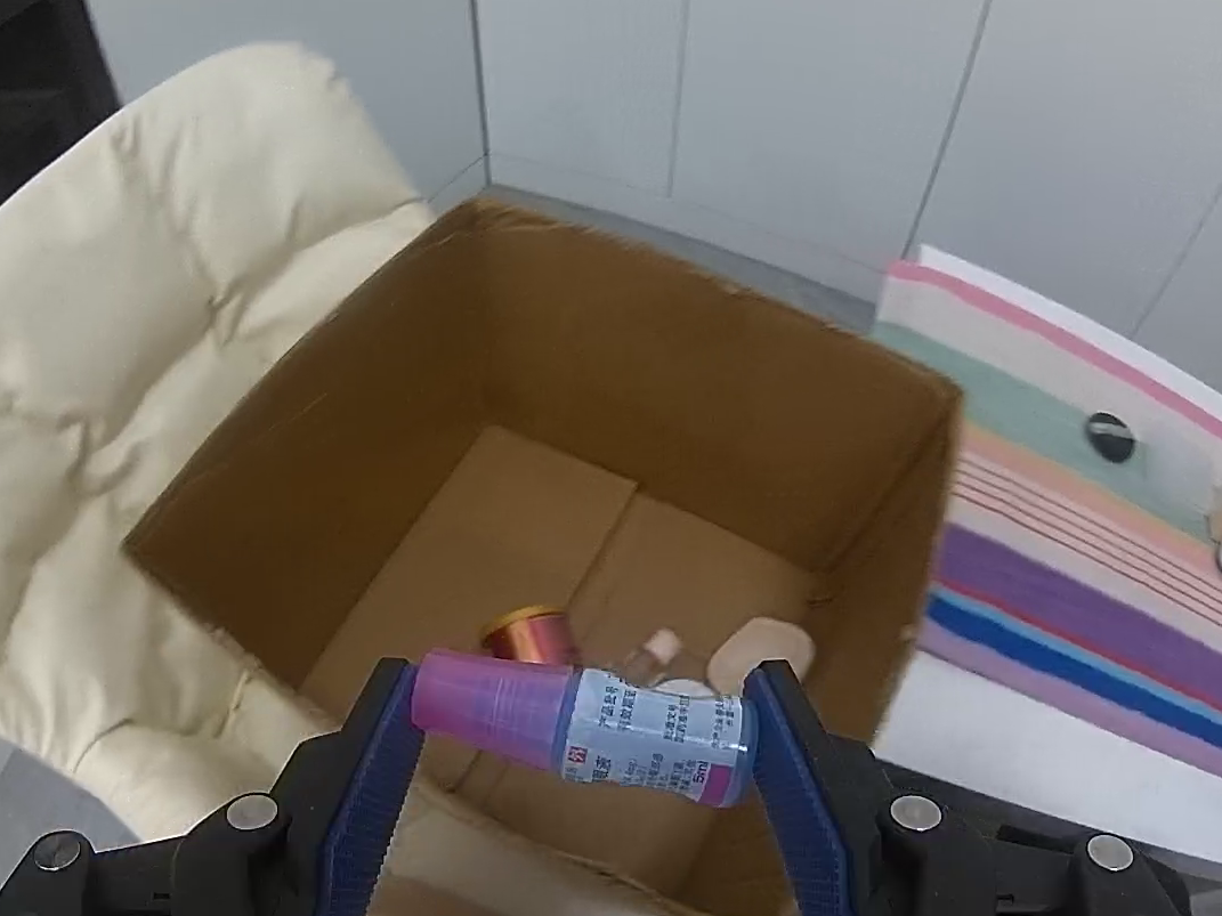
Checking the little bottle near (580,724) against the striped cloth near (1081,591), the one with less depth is the little bottle.
